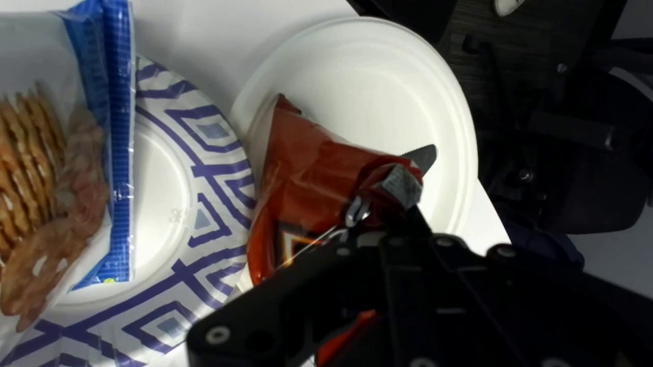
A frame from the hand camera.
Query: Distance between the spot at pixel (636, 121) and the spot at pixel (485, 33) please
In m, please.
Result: Roughly 0.600 m in a straight line.
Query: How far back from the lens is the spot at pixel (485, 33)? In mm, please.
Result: It's about 1350 mm away.
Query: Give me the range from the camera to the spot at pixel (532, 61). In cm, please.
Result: It's roughly 150.7 cm from the lens.
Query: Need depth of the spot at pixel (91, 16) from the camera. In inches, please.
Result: That's 5.6 in.
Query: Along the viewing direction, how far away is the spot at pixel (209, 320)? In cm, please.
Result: Its depth is about 9.0 cm.
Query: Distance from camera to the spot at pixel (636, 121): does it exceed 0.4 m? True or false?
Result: true
